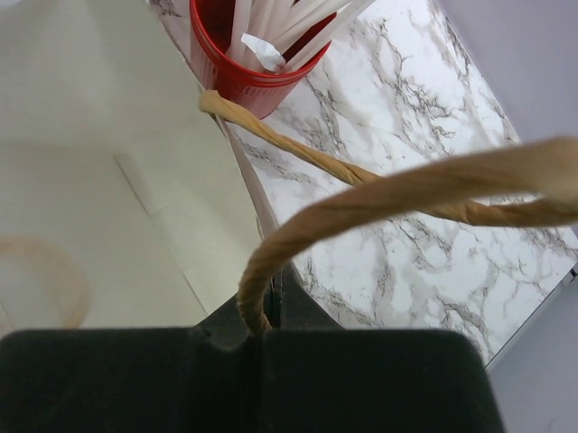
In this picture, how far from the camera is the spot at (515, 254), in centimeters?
~50.6 centimeters
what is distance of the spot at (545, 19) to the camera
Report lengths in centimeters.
~38.1 centimeters
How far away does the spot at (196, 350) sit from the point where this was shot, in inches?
~1.5 inches
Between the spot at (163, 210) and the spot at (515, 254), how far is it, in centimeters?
~47.9 centimeters
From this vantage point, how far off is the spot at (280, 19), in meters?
~0.265 meters
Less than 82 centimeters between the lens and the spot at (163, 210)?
Yes
